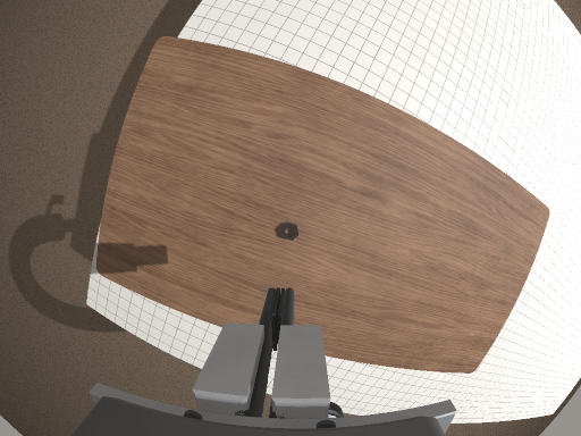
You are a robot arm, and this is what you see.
Point x=118, y=97 and point x=161, y=353: how much farther off is the second one, in inches?
Depth-wise, point x=161, y=353 exceeds point x=118, y=97 by 7.8 inches.

Estimate how far from the lens the nut near x=289, y=236 is. In inches, please.
From the lens, the nut near x=289, y=236 is about 10.8 inches away.

How much distance separates the camera from point x=218, y=198, in inches?
The camera is separated from point x=218, y=198 by 10.7 inches.

Now find how far point x=218, y=198 is from point x=170, y=215. In inches, please.
The vector from point x=170, y=215 to point x=218, y=198 has a length of 2.3 inches.

is the camera less than 20 inches away from point x=531, y=211
Yes.

How far into the scene is point x=499, y=184, counting from the camera, in inches?
Point x=499, y=184 has a depth from the camera of 11.0 inches.

